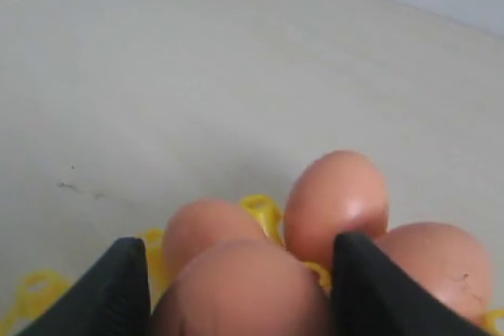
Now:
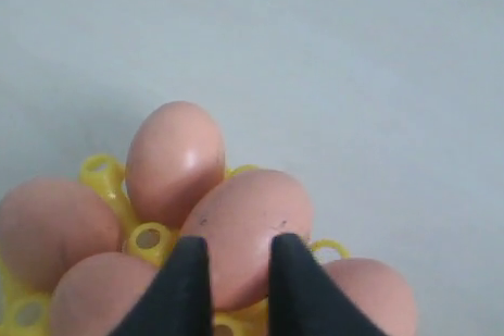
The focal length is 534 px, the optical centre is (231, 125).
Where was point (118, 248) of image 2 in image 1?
hidden
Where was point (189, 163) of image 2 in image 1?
[354, 210]
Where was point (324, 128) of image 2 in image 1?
[484, 212]
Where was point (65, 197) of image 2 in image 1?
[234, 219]
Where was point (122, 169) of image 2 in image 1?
[279, 210]
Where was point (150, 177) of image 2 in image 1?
[313, 218]
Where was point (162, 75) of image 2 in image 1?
[310, 141]
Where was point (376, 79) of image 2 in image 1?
out of view
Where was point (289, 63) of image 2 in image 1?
[444, 145]
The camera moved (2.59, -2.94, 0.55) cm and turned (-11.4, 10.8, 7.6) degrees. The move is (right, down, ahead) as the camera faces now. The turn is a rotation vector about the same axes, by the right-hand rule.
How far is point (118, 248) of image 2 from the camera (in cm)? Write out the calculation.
Match in image 1: hidden, so can't triangulate
Depth by eye ~ 21.3 cm
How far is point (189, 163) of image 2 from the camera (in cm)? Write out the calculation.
Match in image 1: (354, 210)
Lens distortion: small
Corrected for the turn = (354, 210) rotated by (11.4, -10.8, -7.6) degrees = (253, 92)
Parallax in y = 92 - 163 = -71 px
Pixels from centre = 92 - 125 = -33 px
Depth = (focal length * move down - pixels from centre * move ahead) / parallax = (534 * (-2.94) - (-33) * 0.55) / (-71) = (-1569.96 - (-18.15)) / (-71) = -1551.81 / (-71) = 21.9 cm
